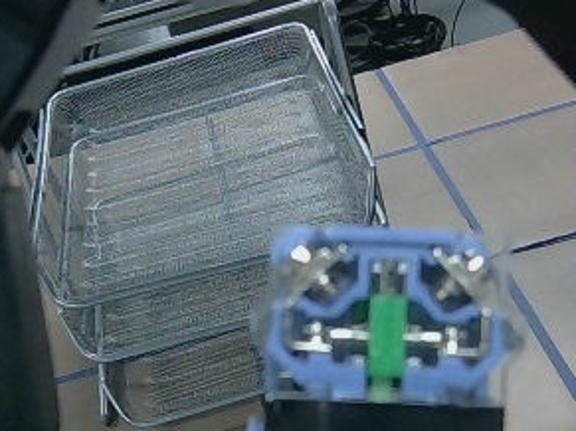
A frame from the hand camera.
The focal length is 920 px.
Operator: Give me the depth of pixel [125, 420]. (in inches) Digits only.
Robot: 31.1
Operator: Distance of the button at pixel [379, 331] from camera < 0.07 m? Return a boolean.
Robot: False
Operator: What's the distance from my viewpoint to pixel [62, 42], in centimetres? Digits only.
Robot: 11.8
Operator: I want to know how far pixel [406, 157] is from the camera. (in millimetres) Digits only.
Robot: 1053
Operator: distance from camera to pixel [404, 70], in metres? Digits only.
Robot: 1.238
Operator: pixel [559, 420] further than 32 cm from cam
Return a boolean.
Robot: True
